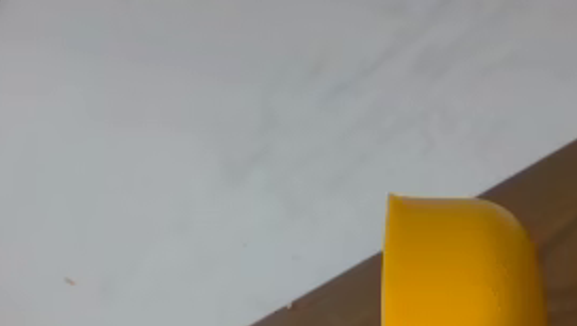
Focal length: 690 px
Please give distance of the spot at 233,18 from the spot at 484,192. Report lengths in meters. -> Roughly 0.225 metres in a straight line.
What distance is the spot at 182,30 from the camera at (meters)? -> I'd say 0.493 metres.
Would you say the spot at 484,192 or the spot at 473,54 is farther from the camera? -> It would be the spot at 484,192.
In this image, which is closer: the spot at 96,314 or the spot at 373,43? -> The closer one is the spot at 373,43.
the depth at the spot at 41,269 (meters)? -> Its depth is about 0.738 metres.
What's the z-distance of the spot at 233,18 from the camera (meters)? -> It's about 0.474 metres away.
